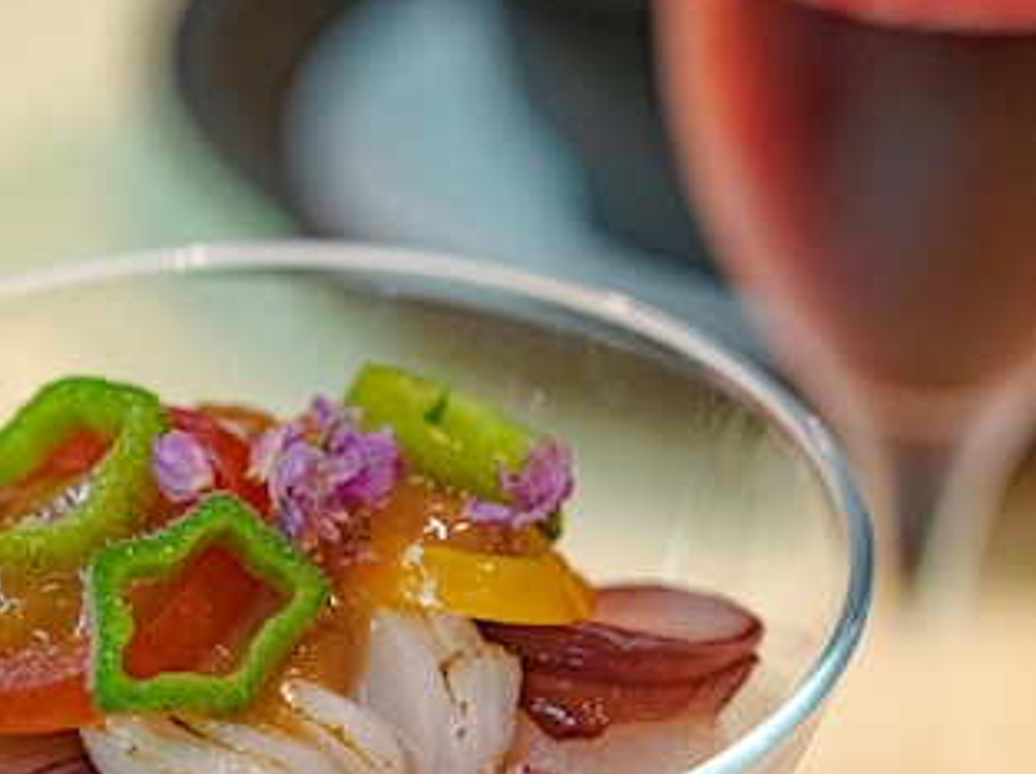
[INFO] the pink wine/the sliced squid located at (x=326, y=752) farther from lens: the pink wine
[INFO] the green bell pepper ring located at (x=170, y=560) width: 2.0 centimetres
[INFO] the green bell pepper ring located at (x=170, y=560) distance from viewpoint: 32.9 centimetres
